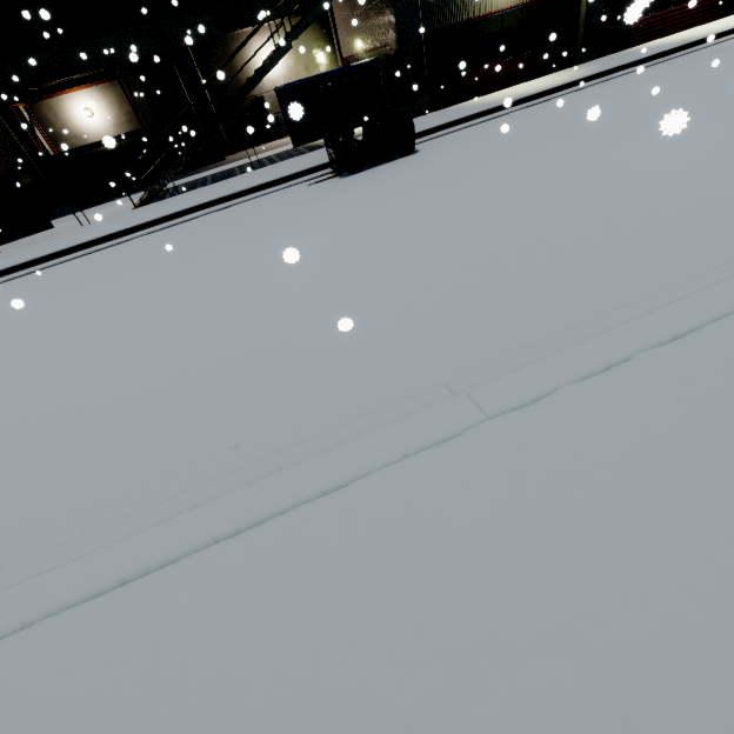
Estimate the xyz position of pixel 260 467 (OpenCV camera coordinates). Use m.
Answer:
(-0.92, 0.87, 3.26)

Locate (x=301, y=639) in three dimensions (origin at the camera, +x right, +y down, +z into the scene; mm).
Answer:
(-351, 1464, 2023)

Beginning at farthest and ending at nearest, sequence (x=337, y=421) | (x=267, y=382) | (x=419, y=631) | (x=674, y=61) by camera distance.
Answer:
(x=674, y=61) > (x=267, y=382) > (x=337, y=421) > (x=419, y=631)

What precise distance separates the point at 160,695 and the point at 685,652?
2549 millimetres

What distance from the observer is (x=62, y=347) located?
6347 millimetres

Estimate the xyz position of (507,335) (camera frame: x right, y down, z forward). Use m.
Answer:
(1.48, -0.33, 3.96)

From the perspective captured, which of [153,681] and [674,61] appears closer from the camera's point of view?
[153,681]

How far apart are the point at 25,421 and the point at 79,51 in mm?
19415

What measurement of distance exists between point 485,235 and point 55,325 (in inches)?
317

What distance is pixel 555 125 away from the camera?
10181mm

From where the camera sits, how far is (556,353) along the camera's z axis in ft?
10.5

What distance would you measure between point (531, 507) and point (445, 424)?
0.82 meters

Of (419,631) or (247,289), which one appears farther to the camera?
(247,289)

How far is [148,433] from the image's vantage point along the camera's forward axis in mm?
4070

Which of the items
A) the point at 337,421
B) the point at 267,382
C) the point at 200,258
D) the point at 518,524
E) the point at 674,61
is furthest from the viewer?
the point at 674,61

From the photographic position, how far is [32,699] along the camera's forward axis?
6.91 ft

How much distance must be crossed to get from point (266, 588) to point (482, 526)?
136cm

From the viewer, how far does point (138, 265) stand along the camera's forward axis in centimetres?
902

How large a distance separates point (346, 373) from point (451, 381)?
1.15m

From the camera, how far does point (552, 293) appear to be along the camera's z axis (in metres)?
4.35

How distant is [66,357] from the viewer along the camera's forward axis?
19.8ft

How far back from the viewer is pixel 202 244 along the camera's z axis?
9149 millimetres

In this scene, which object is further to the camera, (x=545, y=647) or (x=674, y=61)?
(x=674, y=61)
